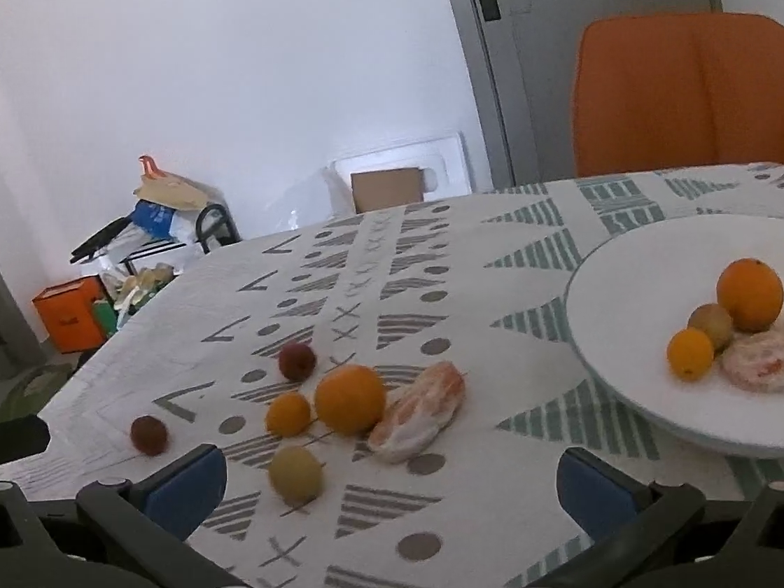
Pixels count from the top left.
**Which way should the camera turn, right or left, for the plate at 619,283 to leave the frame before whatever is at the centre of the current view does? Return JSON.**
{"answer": "left"}

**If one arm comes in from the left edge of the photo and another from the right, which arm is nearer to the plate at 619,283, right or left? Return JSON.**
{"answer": "right"}

